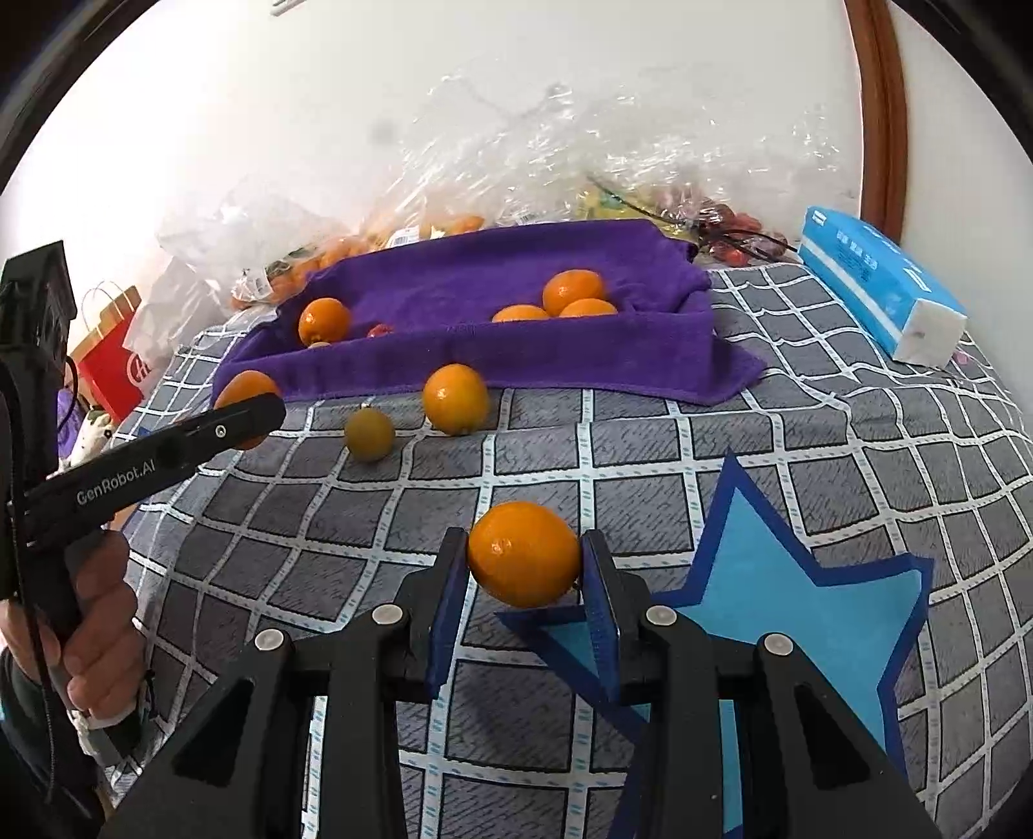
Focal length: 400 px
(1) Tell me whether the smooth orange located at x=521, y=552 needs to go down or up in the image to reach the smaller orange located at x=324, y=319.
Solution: Up
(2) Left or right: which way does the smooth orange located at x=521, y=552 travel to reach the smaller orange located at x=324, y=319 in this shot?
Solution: Left
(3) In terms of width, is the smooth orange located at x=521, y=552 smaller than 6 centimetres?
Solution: Yes
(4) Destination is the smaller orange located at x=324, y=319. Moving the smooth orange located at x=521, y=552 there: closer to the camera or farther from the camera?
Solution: Farther
